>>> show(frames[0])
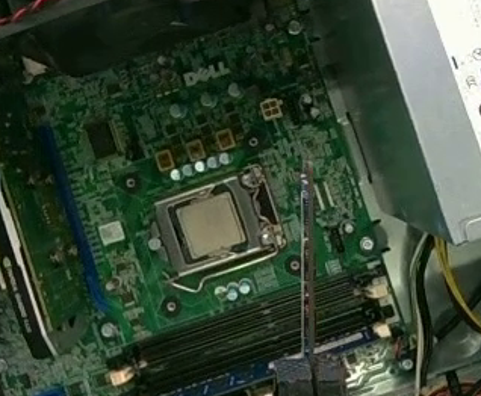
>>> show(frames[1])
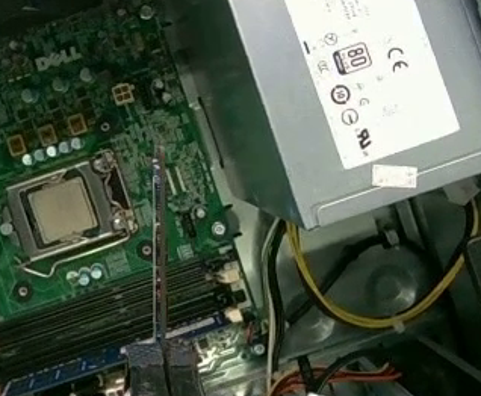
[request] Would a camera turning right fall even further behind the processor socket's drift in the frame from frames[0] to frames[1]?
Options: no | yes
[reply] yes
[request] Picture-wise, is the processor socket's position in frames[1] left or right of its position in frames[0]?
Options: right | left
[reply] left
